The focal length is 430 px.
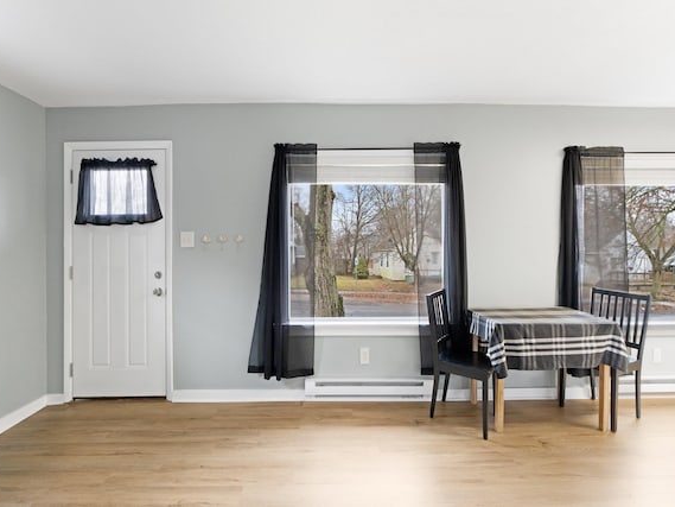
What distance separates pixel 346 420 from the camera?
10.0ft

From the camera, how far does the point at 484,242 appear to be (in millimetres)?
3480

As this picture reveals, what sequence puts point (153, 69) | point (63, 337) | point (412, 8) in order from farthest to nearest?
point (63, 337)
point (153, 69)
point (412, 8)

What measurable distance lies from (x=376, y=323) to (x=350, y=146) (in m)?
1.44

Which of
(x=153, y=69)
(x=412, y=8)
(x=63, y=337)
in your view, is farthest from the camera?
(x=63, y=337)

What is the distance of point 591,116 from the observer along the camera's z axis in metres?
3.52

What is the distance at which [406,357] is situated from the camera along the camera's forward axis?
346 centimetres

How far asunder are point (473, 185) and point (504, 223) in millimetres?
395

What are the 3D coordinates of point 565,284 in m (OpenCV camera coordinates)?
(1.81, 0.24, 3.46)

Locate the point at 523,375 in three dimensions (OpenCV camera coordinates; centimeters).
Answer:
(150, 98, 350)

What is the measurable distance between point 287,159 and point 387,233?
3.30 feet

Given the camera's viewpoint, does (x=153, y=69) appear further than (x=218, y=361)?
No

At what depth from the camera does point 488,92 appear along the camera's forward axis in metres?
3.24

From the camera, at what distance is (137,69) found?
2.75 metres

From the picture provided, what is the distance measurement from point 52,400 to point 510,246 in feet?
12.7

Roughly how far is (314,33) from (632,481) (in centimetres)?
294

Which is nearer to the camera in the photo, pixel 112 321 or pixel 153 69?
pixel 153 69

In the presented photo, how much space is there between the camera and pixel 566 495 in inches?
85.7

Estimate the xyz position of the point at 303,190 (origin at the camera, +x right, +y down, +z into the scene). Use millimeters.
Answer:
(-280, -508, 3438)

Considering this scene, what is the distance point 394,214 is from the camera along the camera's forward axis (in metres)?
3.54

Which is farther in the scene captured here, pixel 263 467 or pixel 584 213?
pixel 584 213

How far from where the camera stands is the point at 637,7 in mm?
2149

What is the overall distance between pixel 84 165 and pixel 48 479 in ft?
7.32
